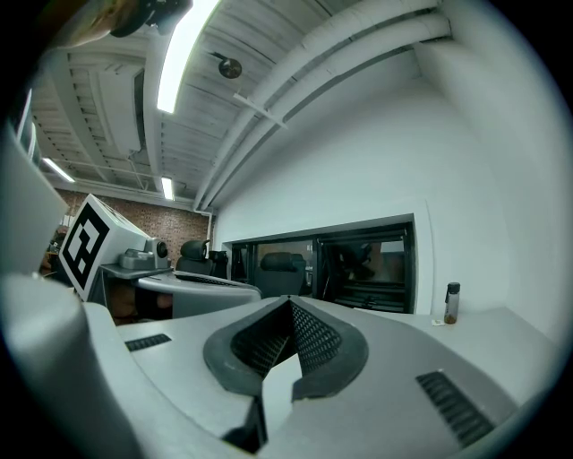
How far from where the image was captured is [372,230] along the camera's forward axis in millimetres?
1072

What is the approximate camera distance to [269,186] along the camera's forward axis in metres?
1.813

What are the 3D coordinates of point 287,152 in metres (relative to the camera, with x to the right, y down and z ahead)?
(-0.021, -1.025, 1.658)

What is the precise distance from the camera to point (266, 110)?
1.016 metres

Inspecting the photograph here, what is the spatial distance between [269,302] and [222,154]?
1.976 meters

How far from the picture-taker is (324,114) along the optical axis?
1.270m

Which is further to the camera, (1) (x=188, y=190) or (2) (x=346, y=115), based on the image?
(1) (x=188, y=190)

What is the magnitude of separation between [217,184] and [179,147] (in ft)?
3.148

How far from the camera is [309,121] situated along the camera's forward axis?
1383 millimetres

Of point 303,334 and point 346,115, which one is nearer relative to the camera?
point 303,334

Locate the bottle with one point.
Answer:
(452, 304)

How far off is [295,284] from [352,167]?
1092mm

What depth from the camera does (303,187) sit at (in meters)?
1.362

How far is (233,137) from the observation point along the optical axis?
1.285 m

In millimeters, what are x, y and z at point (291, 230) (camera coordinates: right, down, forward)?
(20, 9, 1380)

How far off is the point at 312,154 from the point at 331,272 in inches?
53.04

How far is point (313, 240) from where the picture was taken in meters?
1.490

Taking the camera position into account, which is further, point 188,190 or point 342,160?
point 188,190
